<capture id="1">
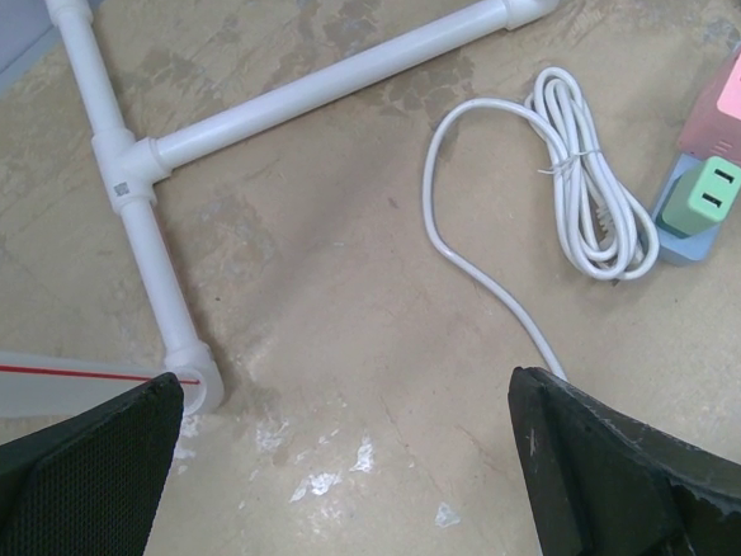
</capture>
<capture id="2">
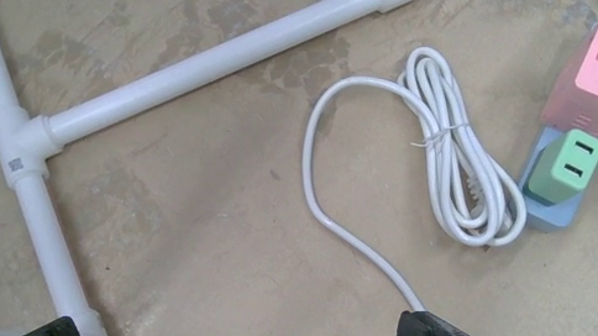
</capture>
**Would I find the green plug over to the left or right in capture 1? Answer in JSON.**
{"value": "right"}

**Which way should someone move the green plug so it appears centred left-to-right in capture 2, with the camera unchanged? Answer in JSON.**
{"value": "left"}

